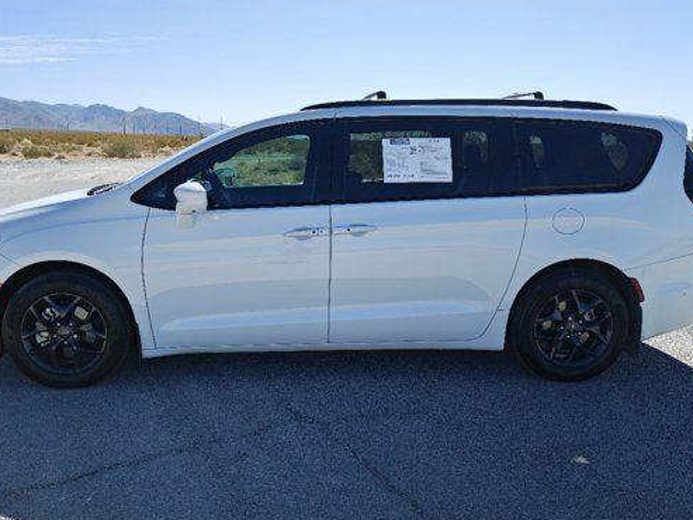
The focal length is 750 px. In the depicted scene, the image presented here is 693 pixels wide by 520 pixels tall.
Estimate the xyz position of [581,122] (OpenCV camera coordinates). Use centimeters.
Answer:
(158, -92, 512)

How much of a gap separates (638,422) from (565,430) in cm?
50

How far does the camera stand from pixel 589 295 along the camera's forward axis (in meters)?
5.06

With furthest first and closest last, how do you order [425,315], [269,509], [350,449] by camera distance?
[425,315] > [350,449] > [269,509]

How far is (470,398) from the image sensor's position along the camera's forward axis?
15.7 ft

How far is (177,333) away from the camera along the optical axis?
4.82 meters

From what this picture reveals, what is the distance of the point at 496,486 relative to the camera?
12.0ft

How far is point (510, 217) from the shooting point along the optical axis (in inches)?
194

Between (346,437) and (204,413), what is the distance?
0.90 m

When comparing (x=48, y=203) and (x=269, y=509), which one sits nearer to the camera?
(x=269, y=509)

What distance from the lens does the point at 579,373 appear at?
5.06 m

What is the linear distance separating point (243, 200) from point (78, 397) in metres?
1.65

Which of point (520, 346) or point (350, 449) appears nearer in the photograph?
point (350, 449)

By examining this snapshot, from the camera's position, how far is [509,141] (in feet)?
16.6

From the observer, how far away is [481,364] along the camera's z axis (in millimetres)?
5403

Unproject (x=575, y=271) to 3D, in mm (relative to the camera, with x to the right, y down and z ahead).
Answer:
(1514, 80, 5001)

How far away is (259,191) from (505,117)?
1727 mm

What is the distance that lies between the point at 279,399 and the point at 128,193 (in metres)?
1.64

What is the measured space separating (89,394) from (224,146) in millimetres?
1817

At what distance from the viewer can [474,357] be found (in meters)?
5.56

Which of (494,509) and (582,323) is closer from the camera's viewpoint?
(494,509)

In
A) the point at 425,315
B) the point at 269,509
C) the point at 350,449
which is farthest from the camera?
the point at 425,315

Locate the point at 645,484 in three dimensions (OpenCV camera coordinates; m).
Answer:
(1.49, 1.11, 3.74)
